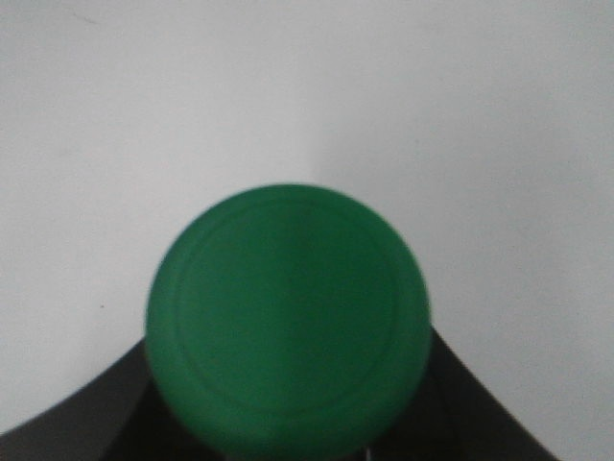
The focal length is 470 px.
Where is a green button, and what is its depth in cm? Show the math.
Pixel: (289, 326)
Edge pixels: (146, 322), (429, 322)
Size in the image = 429 - 146 = 283 px
True size: about 4.0 cm
Depth = focal length * true size / size in the image = 470 * 4.0 / 283 = 6.6 cm
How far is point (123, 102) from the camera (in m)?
0.18
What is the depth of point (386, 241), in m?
0.07
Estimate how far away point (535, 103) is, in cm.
18.5
